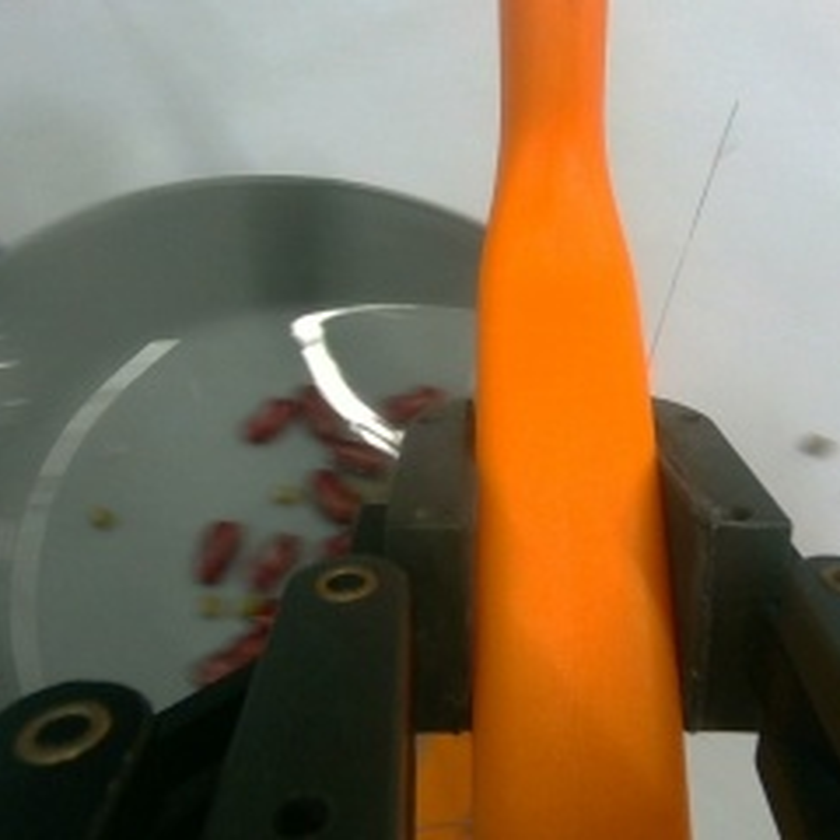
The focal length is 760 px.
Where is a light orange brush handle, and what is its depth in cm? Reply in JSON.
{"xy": [575, 726], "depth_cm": 7.5}
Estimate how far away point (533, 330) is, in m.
0.096
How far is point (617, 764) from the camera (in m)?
0.073
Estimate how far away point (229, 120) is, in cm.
25.7
